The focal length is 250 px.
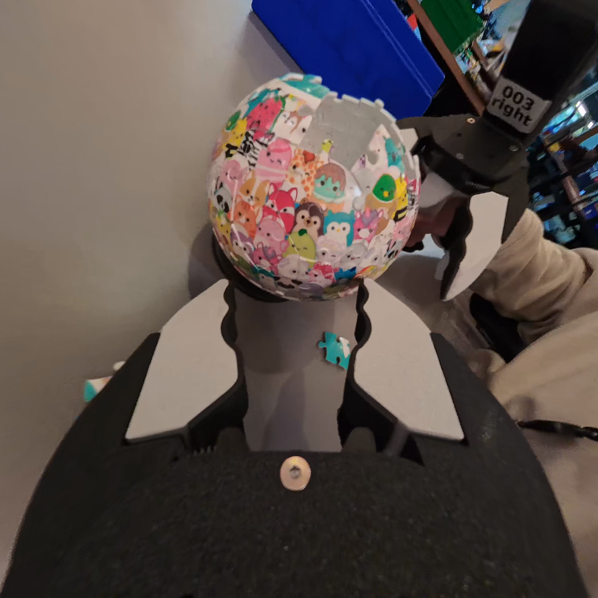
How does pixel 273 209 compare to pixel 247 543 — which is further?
pixel 273 209

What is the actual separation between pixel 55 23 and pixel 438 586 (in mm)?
348

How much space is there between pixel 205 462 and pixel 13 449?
0.400 ft

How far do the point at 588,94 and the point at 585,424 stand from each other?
21.345ft

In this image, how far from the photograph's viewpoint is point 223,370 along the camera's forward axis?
0.247 ft

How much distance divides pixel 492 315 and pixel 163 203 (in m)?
0.497

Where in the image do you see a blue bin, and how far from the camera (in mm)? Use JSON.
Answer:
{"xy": [349, 48], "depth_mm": 332}

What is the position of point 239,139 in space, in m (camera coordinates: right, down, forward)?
(-0.026, -0.070, 0.110)

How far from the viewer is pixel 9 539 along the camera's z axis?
9.9 centimetres

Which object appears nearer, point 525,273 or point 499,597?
point 499,597

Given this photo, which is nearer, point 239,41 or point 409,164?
point 409,164

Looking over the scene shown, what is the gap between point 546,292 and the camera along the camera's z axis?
0.359 m

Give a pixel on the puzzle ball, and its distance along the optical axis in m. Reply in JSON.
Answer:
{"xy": [314, 194], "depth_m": 0.104}

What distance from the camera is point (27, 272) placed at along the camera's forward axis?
12.9cm

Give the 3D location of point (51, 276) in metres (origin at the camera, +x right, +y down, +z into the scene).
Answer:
(-0.132, -0.012, 0.134)

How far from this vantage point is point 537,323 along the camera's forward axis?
0.398 metres

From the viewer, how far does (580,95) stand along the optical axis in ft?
11.420

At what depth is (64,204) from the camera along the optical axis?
148 mm

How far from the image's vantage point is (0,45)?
158 mm
